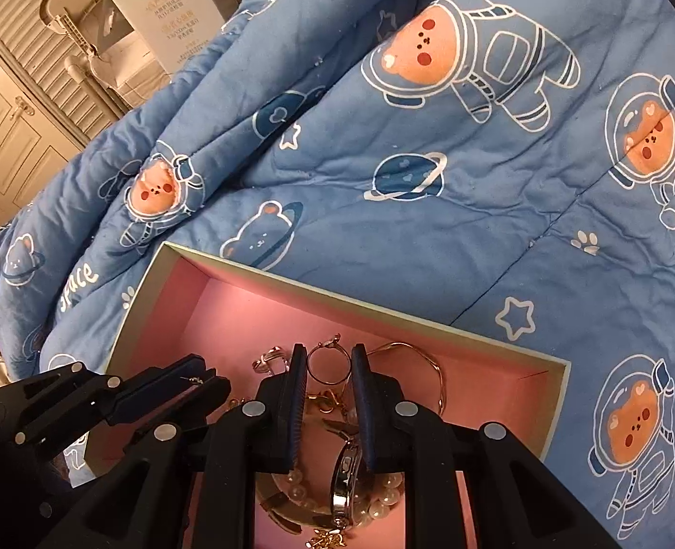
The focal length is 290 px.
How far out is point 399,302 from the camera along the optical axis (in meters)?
0.148

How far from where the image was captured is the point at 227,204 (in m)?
0.198

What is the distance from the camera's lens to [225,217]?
195mm

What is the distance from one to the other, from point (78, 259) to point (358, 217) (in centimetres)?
24.2

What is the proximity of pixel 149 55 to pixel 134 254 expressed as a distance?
969 mm

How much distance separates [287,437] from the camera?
70 mm

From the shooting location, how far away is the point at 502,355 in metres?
0.094

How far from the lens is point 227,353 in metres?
0.158

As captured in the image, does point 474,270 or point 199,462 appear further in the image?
point 474,270

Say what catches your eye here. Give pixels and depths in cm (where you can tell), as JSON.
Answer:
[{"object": "watch", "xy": [345, 480], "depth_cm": 8.8}, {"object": "gold hoop", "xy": [325, 363]}, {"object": "blue quilt", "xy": [423, 237], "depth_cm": 15.7}, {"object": "gold chain", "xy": [428, 365]}, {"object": "pink-lined box", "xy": [537, 373]}]

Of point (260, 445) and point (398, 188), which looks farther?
point (398, 188)

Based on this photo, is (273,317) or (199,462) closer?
(199,462)

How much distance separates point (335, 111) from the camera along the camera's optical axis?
0.500ft

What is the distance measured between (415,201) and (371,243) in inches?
1.50

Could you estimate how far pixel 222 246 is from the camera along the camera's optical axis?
0.609ft

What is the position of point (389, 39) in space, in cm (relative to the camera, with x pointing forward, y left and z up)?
(11.9, -3.0, 12.7)

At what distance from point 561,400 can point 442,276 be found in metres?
0.089

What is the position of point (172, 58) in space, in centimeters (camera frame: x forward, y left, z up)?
(28.5, 23.3, 31.3)
